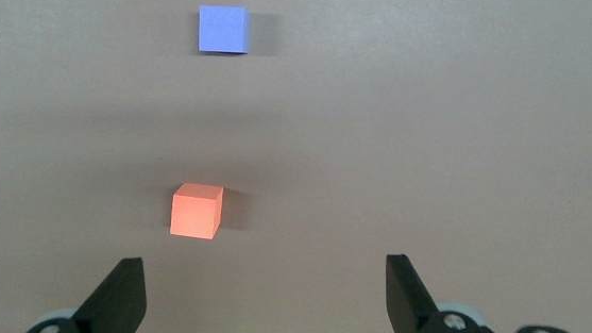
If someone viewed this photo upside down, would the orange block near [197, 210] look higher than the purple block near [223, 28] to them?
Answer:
Yes
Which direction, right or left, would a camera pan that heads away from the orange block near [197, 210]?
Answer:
Right
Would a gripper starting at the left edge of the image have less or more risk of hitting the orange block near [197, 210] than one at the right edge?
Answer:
More
